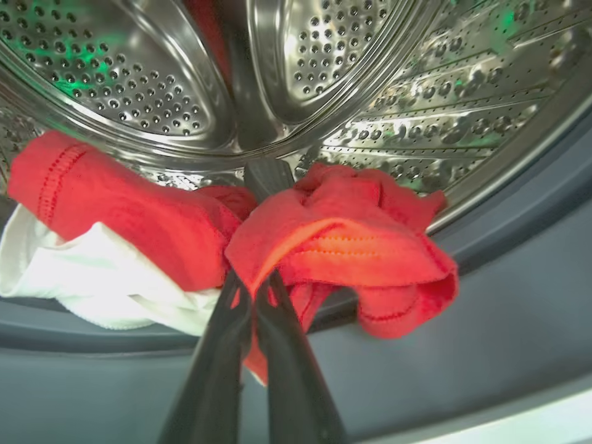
the point at <406, 366> observed depth: 13cm.
camera depth of the point at <548, 336>: 12cm.
the point at <503, 269> distance to camera: 15cm.
the point at <586, 331> z-depth: 12cm.
the point at <526, 353> z distance from camera: 12cm.
